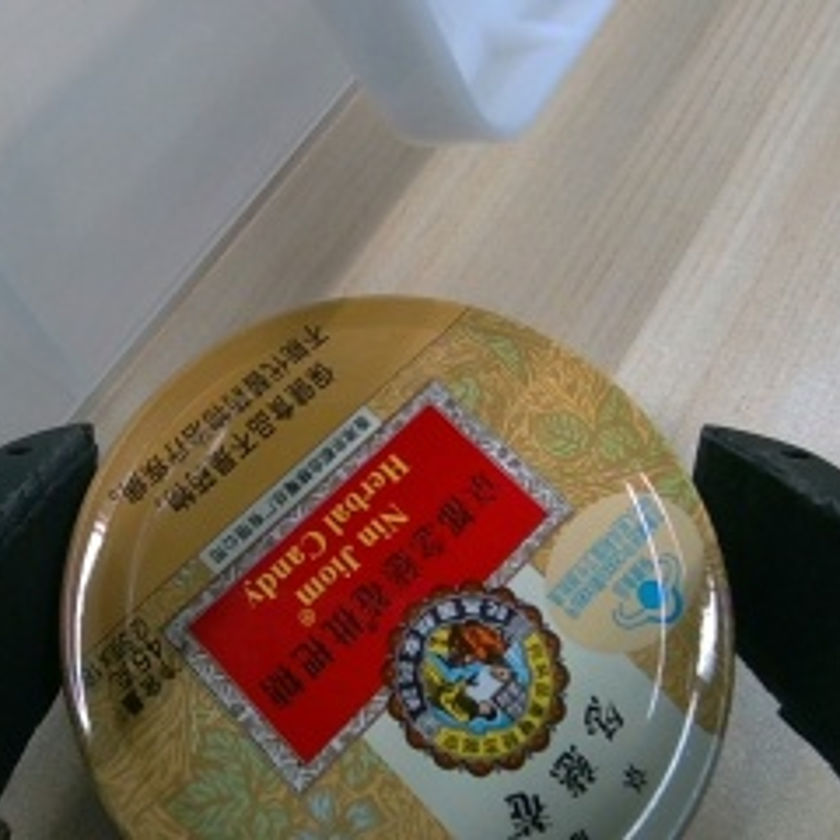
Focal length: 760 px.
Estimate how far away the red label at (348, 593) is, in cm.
8.1
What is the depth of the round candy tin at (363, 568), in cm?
7.5
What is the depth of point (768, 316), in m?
0.119
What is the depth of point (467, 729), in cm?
7.5
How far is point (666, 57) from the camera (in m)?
0.137
